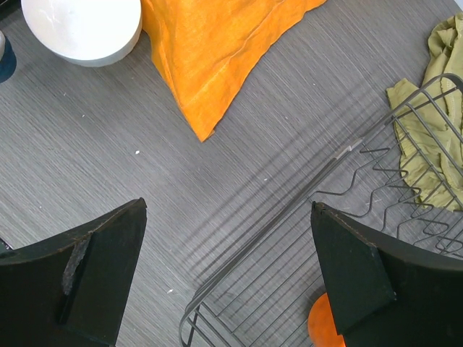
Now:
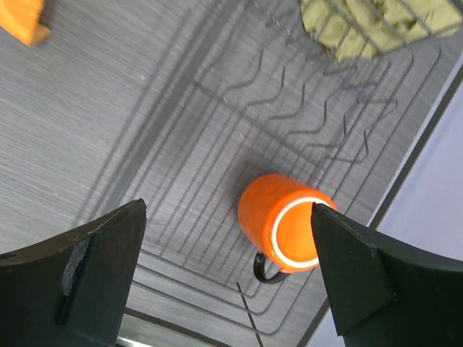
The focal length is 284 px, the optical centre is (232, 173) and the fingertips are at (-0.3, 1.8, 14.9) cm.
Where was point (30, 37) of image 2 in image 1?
[205, 138]
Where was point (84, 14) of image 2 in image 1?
[241, 126]
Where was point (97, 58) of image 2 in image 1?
[238, 157]
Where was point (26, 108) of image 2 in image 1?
[176, 180]
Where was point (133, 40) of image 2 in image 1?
[268, 152]
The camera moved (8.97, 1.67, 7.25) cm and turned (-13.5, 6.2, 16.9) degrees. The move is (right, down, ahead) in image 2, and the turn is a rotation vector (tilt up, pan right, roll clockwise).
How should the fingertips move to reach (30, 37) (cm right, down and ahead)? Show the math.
Match in image 1: (205, 138)
Lens distortion: small
Without the rotation = (205, 138) rotated by (13.5, -6.2, -16.9) degrees = (151, 81)
Parallax in x = 151 - 30 = 121 px
Pixels from centre = 151 - 232 = -81 px
Depth = (focal length * move right - pixels from centre * move ahead) / parallax = (284 * 8.97 - (-81) * 7.25) / 121 = (2547.48 - (-587.25)) / 121 = 3134.73 / 121 = 25.9 cm
Right of the camera: about -18.6 cm
Down from the camera: about -12.6 cm
Offset = (right, down, depth) - fingertips = (-18.6, -12.6, 25.9) - (-0.3, 1.8, 14.9) = (-18.3, -14.4, 11.0) cm
If I closed now, would that point be between the fingertips? no
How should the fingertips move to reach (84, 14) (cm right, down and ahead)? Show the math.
Match in image 1: (241, 126)
Lens distortion: small
Without the rotation = (241, 126) rotated by (13.5, -6.2, -16.9) degrees = (185, 58)
Parallax in x = 185 - 84 = 101 px
Pixels from centre = 185 - 232 = -47 px
Depth = (focal length * move right - pixels from centre * move ahead) / parallax = (284 * 8.97 - (-47) * 7.25) / 101 = (2547.48 - (-340.75)) / 101 = 2888.23 / 101 = 28.6 cm
Right of the camera: about -15.2 cm
Down from the camera: about -16.3 cm
Offset = (right, down, depth) - fingertips = (-15.2, -16.3, 28.6) - (-0.3, 1.8, 14.9) = (-14.9, -18.1, 13.7) cm
If I closed now, would that point be between the fingertips? no
